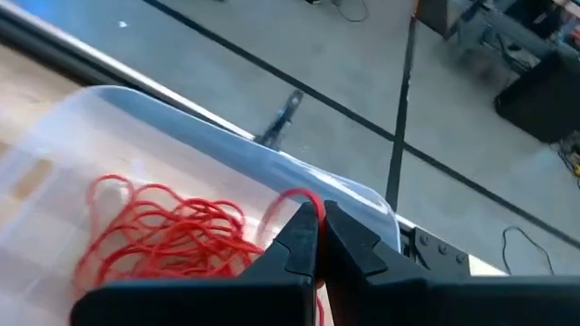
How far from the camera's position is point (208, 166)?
0.819 ft

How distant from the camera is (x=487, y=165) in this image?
2.096 m

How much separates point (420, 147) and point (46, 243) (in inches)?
77.87

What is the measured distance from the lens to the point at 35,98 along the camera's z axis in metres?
0.224

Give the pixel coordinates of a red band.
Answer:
[289,196]

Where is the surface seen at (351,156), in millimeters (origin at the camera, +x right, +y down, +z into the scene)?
(328, -32, 1597)

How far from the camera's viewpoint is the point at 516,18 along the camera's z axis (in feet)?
8.047

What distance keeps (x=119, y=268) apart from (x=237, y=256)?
7.2cm

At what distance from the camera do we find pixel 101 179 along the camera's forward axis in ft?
0.683

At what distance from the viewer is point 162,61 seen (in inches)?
57.52

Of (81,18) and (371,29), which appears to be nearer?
(81,18)

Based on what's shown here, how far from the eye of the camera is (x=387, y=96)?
2.078 metres

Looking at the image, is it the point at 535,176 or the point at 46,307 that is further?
the point at 535,176

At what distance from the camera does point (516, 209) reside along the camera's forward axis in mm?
1935

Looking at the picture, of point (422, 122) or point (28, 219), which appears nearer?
point (28, 219)

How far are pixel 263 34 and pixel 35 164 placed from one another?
1.897m

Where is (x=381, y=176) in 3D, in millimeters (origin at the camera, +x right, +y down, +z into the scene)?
(490, 72, 1605)

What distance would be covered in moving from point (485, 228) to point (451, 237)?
321 millimetres
